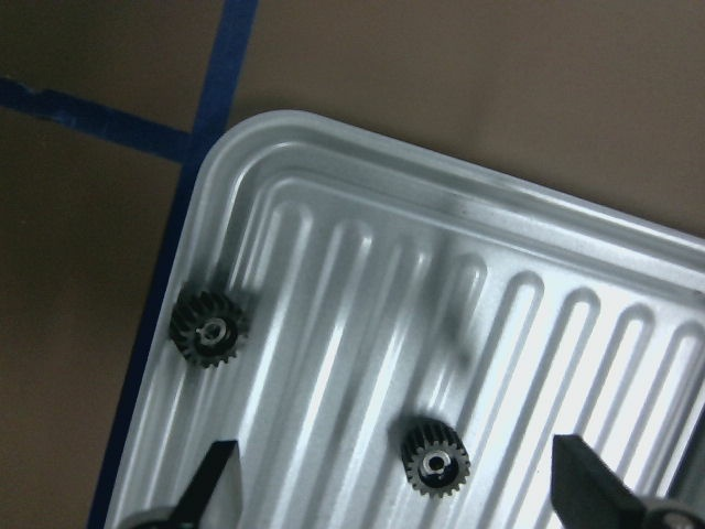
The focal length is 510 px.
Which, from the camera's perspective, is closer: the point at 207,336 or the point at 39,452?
the point at 207,336

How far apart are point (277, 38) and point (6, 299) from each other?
0.404 feet

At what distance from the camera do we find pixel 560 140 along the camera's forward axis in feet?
0.55

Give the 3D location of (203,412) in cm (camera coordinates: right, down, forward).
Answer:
(-5.2, 5.1, 17.5)

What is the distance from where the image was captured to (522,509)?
184 mm

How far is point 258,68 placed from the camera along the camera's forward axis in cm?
16.0

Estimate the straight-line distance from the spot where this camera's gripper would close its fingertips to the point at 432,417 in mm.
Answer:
24

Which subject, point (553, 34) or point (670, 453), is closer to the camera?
point (553, 34)

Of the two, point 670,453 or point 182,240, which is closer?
point 182,240

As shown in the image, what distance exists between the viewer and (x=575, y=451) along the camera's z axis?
13.2 cm

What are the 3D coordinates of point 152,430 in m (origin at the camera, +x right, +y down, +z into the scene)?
(-0.067, 0.055, 0.169)

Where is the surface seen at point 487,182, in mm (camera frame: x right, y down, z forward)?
(41, -25, 157)

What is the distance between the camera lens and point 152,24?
0.16 m

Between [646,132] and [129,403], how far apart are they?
0.20m

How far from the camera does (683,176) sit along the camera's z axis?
6.66 inches

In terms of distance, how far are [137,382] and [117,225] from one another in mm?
54

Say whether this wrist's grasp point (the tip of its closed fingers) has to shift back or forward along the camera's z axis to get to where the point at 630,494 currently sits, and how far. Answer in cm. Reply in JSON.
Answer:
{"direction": "back", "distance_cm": 4.7}

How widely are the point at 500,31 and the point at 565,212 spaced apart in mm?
60

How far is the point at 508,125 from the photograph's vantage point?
16.5cm

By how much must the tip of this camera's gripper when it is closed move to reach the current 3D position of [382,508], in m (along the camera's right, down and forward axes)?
(-0.002, 0.029, 0.023)

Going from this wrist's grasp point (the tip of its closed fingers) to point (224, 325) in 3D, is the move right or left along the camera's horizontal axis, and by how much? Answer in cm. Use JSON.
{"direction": "left", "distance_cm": 5.2}

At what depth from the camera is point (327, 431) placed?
0.18 metres

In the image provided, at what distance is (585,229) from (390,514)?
12.0 cm

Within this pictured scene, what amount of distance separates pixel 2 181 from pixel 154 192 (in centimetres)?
4.8

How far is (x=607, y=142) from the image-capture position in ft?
0.55
